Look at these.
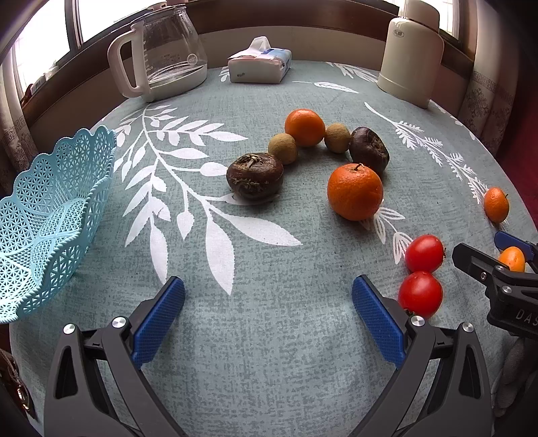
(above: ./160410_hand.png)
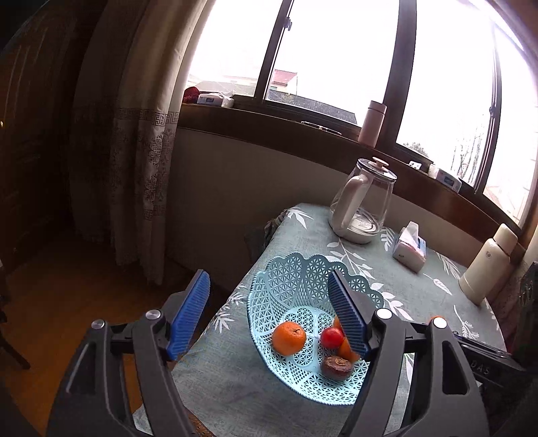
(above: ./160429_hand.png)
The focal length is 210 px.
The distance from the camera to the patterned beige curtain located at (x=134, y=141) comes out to 0.72 m.
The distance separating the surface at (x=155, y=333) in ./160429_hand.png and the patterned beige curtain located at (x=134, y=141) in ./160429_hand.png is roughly 0.93 m.
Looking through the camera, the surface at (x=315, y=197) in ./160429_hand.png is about 0.71 m away.
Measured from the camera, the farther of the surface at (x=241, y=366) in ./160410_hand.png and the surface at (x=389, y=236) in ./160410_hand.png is the surface at (x=389, y=236) in ./160410_hand.png.
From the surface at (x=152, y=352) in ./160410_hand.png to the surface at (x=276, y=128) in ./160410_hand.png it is 0.22 m.
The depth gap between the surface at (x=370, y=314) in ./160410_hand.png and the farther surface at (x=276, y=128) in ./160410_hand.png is 0.12 m.
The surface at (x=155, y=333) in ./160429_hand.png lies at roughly 0.06 m from the camera.
